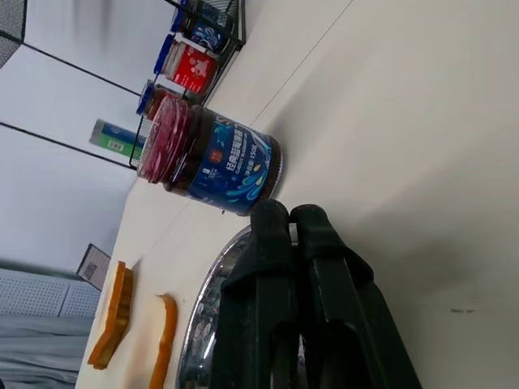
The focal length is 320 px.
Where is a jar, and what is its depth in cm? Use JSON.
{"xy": [209, 160], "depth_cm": 18.4}
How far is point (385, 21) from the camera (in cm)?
16.8
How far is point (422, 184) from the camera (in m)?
0.12
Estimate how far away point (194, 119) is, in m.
0.18
